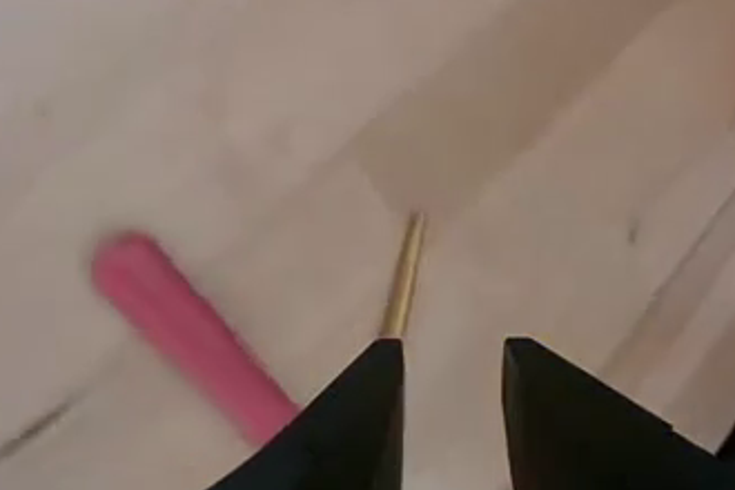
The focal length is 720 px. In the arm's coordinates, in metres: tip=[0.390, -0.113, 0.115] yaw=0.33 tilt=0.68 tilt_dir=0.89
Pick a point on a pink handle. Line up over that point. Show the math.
Pink handle: pixel (192, 335)
Spot straight below the gripper: (191, 306)
Gap right in the image: about 0.001 m
Gap up in the image: about -0.009 m
Image right, in the arm's axes = (cos(yaw), sin(yaw)) = (cos(0.33), sin(0.33)) = (0.946, 0.324)
Image up, in the arm's axes = (-sin(yaw), cos(yaw)) = (-0.324, 0.946)
Move = gap right * image right + gap up * image up = 0.001 * (0.946, 0.324) + (-0.009) * (-0.324, 0.946) = (0.004, -0.008) m
Goal = tip + move = (0.390, -0.113) + (0.004, -0.008) = (0.394, -0.121) m
Distance to move = sqrt(0.004^2 + (-0.008)^2) = 0.009 m
Lined up to begin with (within 0.02 m)? 0.009 < 0.02, so yes
